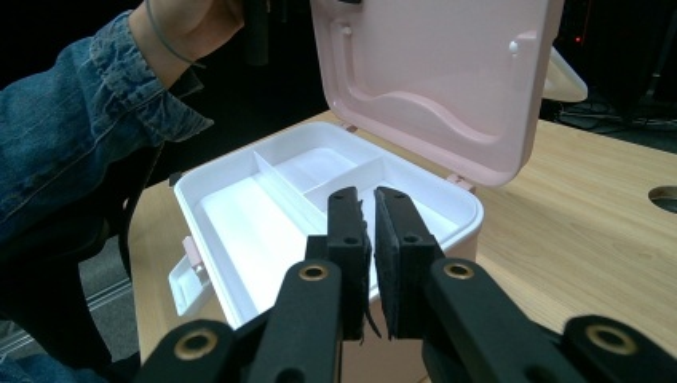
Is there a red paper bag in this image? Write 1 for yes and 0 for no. 0
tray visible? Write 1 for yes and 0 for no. 1
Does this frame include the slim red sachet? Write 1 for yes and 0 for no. 0
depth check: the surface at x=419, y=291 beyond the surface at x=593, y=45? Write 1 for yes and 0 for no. 0
